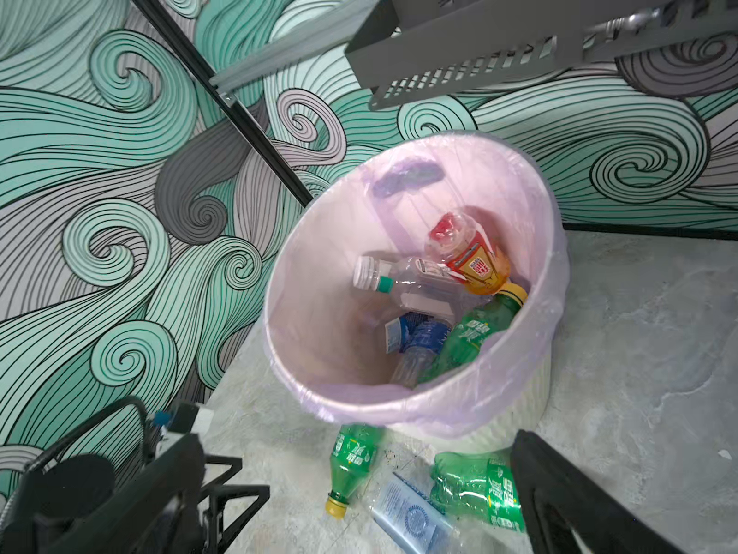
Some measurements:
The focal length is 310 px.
Q1. Which way should the gripper move sideways to back away from the green bottle near (489, 318), right or left, from the camera's view?
A1. left

Q2. In a per-half count of items, which half's total, right or left, does the green bottle near (489, 318) add to?
A2. right

